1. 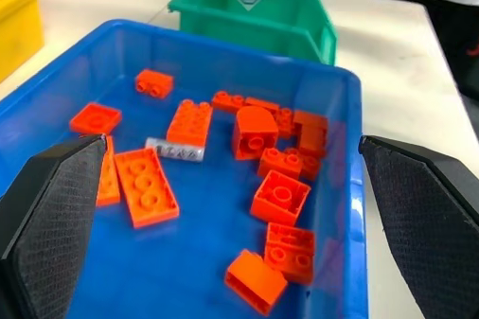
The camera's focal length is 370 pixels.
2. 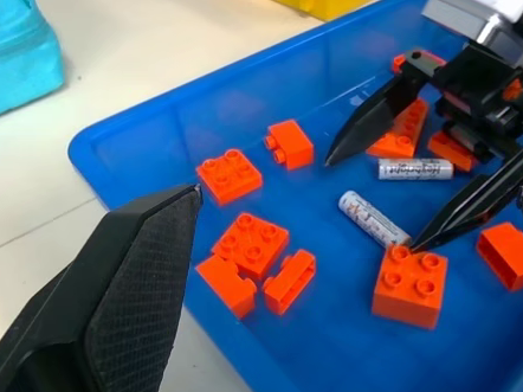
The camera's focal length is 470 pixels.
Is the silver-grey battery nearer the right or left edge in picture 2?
right
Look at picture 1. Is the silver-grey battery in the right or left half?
left
